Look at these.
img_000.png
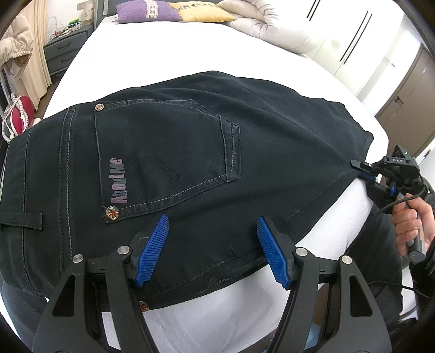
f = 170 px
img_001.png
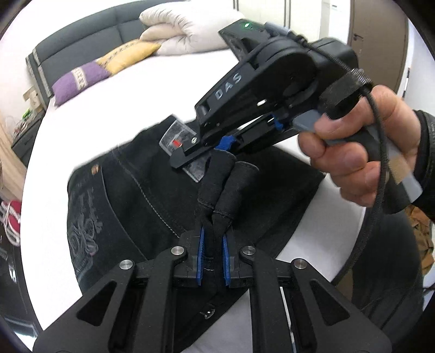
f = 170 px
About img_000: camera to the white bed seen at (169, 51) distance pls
40.1 centimeters
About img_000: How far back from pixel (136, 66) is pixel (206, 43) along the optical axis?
19.0 centimeters
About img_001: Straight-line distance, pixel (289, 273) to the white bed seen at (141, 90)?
68.0 centimeters
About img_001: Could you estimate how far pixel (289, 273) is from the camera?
6.1 centimeters
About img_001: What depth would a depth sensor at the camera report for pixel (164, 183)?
17.2 centimeters
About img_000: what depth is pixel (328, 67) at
161.2 centimeters
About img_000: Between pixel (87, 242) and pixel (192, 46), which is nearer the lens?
pixel (87, 242)
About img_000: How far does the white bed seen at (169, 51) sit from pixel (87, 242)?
54.0 centimeters
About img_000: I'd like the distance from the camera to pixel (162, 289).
9.8 centimeters
